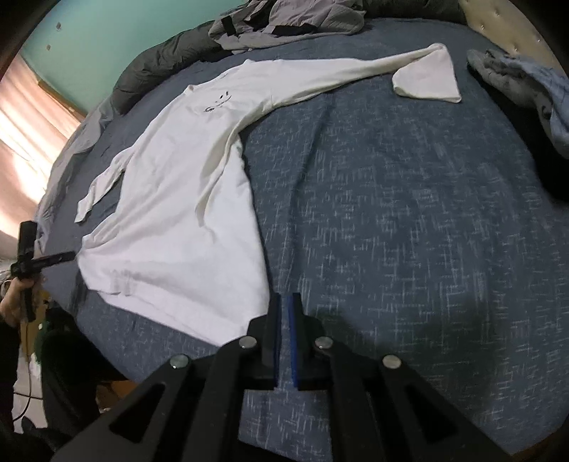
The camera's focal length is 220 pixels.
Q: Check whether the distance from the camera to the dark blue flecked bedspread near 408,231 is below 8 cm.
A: No.
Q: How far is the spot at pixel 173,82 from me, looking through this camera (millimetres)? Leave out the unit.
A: 662
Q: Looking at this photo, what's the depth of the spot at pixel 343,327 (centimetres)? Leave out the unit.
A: 14.5
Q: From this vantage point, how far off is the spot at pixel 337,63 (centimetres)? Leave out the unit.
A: 29.7
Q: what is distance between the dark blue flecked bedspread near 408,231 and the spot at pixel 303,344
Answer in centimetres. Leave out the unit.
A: 12.8
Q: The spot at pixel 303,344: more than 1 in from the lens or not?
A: Yes.
